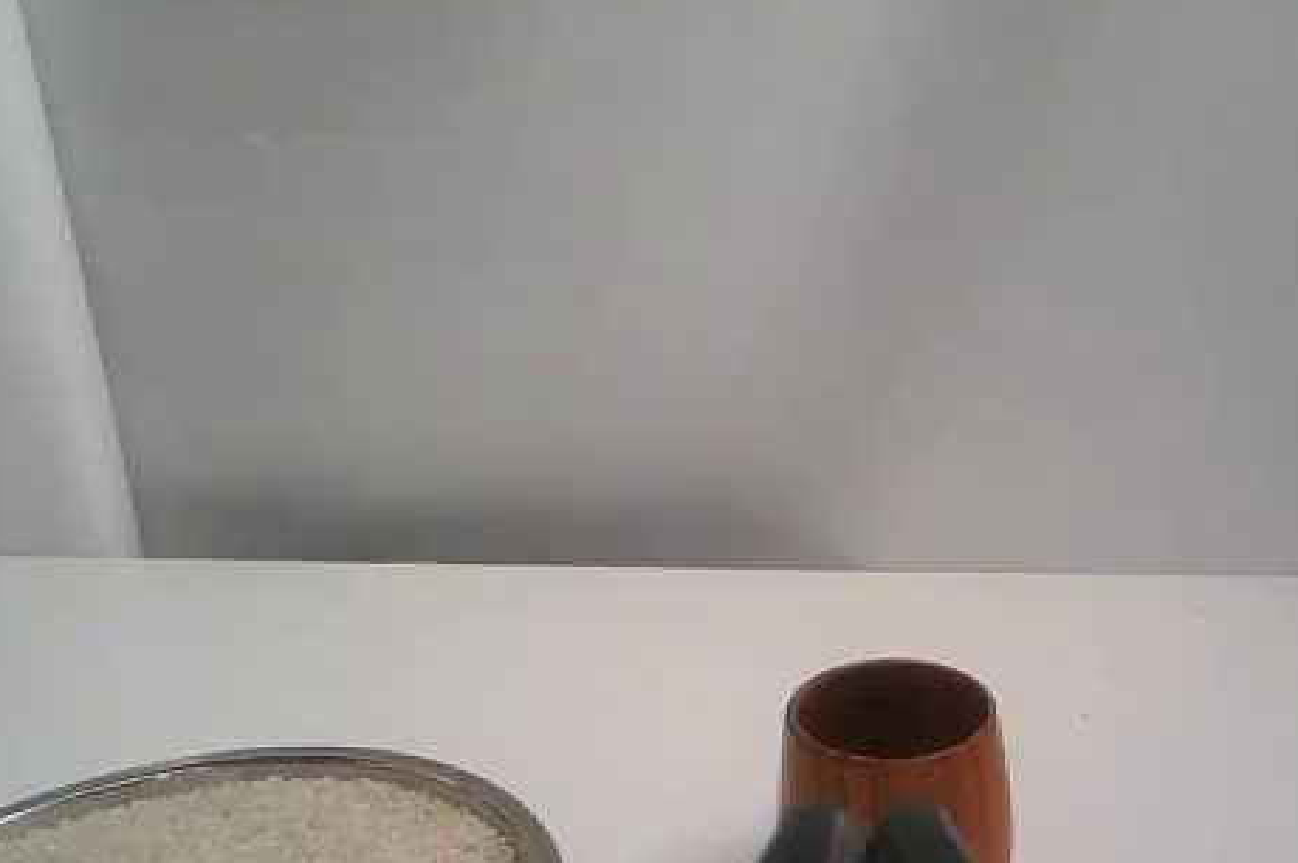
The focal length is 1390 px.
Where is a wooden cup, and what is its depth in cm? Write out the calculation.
Position in the image: (884, 731)
Opposite edges: (787, 706), (1008, 793)
Size in pixels = √((1008 − 787)² + (793 − 706)²) = 238 px
Real size ≈ 7.1 cm
Depth = focal length × real size ÷ size in pixels = 1390 × 7.1 ÷ 238 = 41.5 cm
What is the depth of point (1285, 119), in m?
0.636
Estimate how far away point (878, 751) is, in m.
0.446
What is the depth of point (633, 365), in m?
0.734
